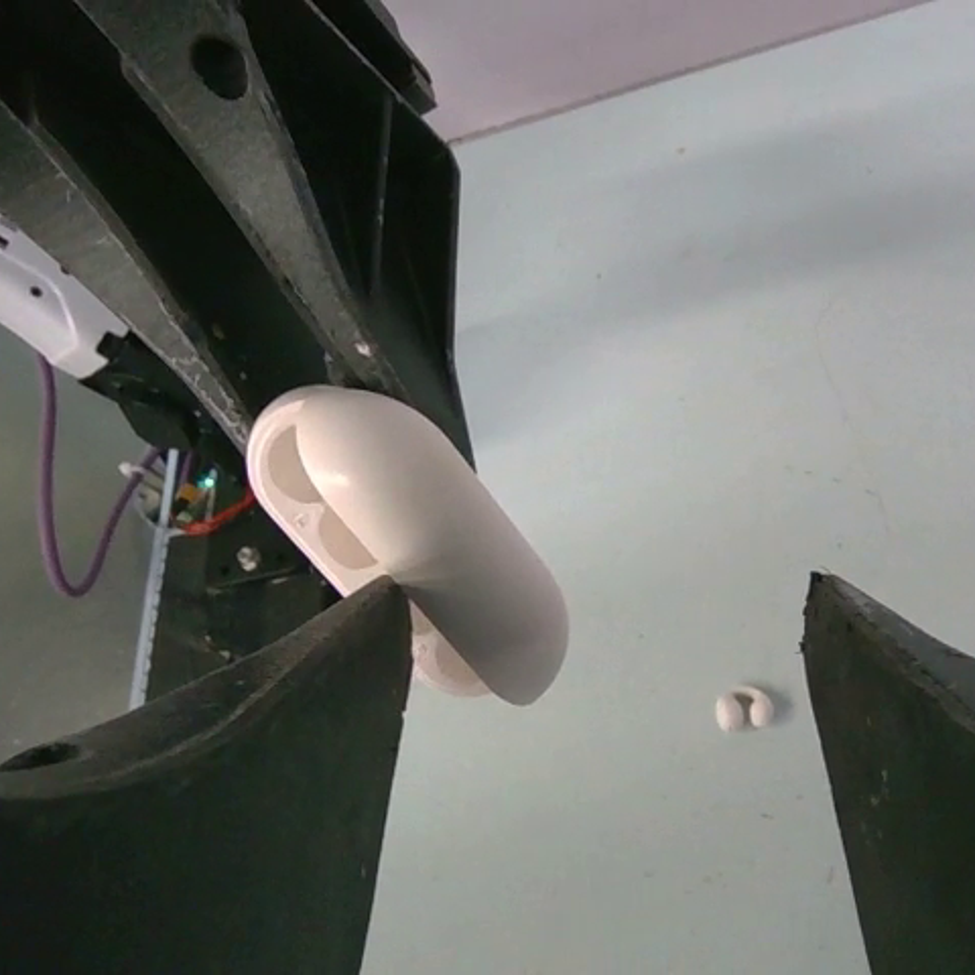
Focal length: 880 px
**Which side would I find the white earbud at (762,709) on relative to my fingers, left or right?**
right

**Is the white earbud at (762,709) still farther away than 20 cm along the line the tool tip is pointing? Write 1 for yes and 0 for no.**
0

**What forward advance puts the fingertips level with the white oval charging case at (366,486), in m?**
0.007

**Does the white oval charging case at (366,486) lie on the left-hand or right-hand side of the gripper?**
left

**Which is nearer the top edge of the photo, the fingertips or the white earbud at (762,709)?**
the fingertips

